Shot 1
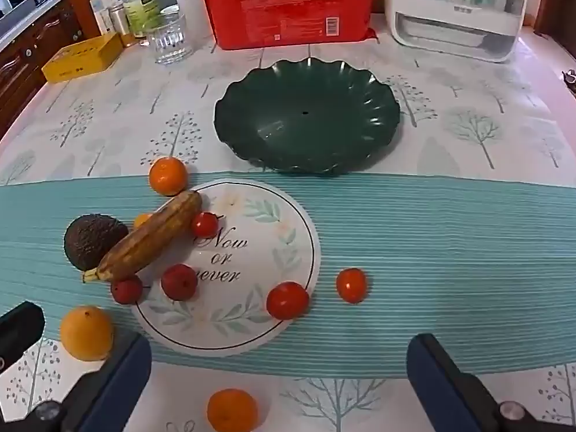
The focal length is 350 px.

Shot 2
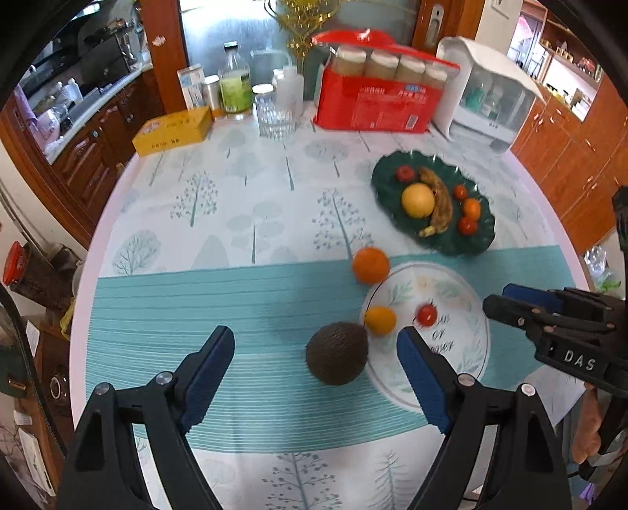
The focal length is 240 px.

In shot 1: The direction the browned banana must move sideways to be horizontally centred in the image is right.
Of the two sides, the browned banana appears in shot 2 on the right.
